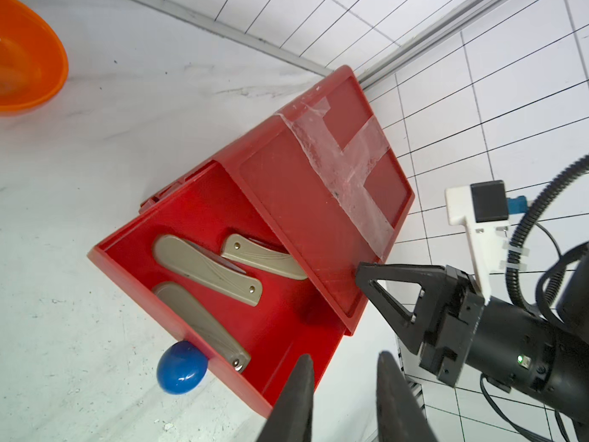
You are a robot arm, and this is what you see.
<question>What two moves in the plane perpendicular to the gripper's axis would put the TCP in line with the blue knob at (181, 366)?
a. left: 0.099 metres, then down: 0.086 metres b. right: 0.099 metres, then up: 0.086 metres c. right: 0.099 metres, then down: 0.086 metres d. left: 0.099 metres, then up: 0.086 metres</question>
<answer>a. left: 0.099 metres, then down: 0.086 metres</answer>
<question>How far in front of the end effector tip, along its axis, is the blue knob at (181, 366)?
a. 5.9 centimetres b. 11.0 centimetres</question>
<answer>a. 5.9 centimetres</answer>
